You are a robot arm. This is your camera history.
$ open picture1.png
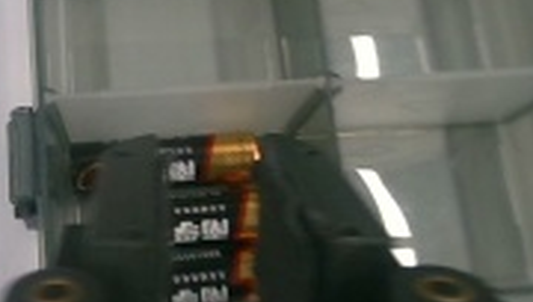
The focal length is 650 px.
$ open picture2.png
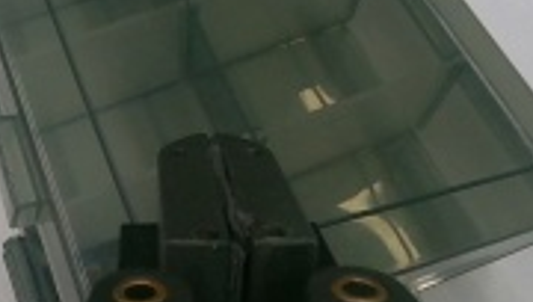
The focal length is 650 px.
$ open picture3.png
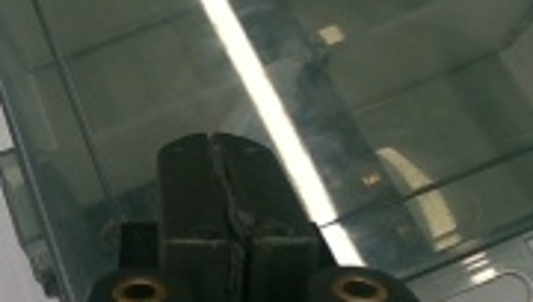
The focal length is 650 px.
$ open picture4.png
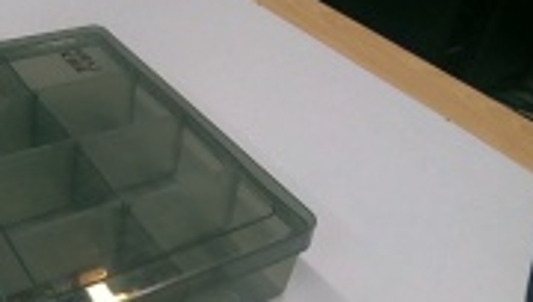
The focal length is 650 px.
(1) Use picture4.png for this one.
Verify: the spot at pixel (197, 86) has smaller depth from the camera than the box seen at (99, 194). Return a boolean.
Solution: False
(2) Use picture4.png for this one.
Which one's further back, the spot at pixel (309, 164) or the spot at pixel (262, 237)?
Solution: The spot at pixel (309, 164)
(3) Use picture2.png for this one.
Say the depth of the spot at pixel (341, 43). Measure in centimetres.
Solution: About 23.9 centimetres
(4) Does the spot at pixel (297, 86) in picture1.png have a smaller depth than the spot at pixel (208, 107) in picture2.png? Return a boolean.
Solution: True
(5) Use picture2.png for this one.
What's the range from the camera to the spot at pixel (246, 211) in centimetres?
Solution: About 8.5 centimetres
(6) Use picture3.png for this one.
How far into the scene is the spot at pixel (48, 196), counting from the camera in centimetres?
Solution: About 11.2 centimetres
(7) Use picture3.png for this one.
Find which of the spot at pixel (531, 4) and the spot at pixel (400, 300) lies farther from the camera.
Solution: The spot at pixel (531, 4)
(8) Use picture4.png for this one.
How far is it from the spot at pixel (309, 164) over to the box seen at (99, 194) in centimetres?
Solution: About 14.9 centimetres
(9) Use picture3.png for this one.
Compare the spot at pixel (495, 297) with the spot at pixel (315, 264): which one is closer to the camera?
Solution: The spot at pixel (315, 264)
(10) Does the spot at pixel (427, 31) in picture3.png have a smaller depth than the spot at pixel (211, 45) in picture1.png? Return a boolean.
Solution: True
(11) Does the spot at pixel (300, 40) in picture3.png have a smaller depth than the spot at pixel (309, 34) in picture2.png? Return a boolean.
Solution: True
